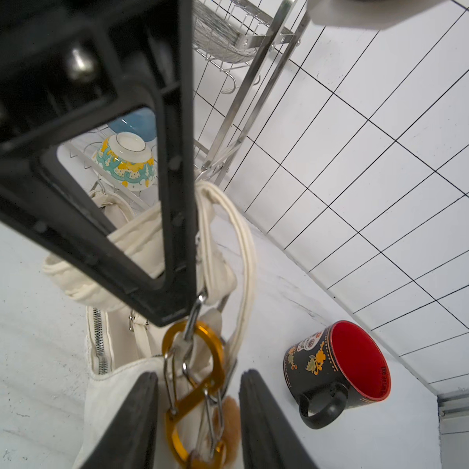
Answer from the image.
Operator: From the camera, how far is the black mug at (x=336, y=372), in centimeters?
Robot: 35.4
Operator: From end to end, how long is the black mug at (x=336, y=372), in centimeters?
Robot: 14.6
